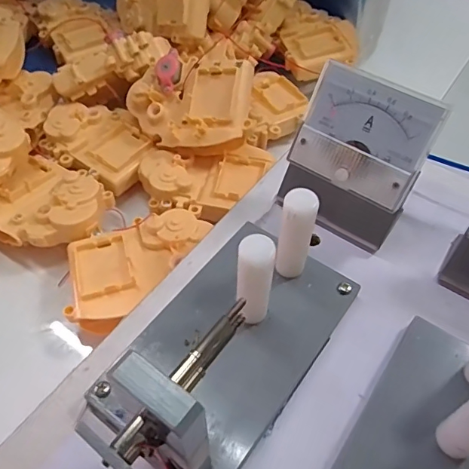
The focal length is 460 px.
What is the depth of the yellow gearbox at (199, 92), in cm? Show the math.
Endpoints: (126, 97), (250, 97)
True size ~ 9.4 cm
Size in pixels = 250 - 126 = 124 px
Depth = focal length * true size / size in pixels = 460 * 9.4 / 124 = 34.9 cm
